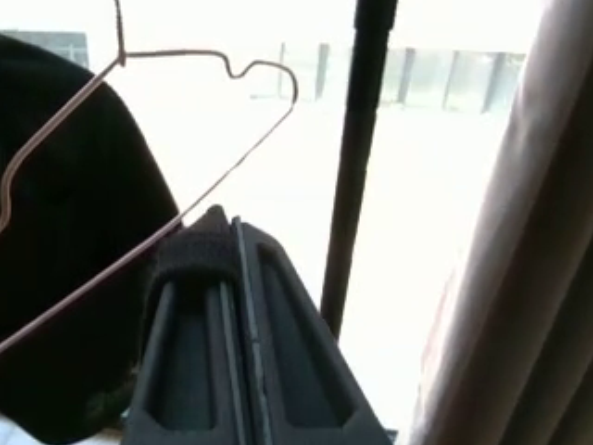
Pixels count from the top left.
- Check whether the distance from the camera to pixel 13,58 is below 100 cm.
- Yes
- Check: pixel 76,382 nearer than 100 cm to camera?
- Yes
- How far does pixel 84,186 lie from the point of view of this shot?
- I'd estimate 60.6 cm.
- distance camera pixel 106,245
- It's roughly 64.3 cm from the lens.
- How far does the camera sit from pixel 147,167?
- Roughly 64.8 cm.
- Tell me the distance between pixel 76,382 and pixel 84,186.
- Looks like 23.4 cm.
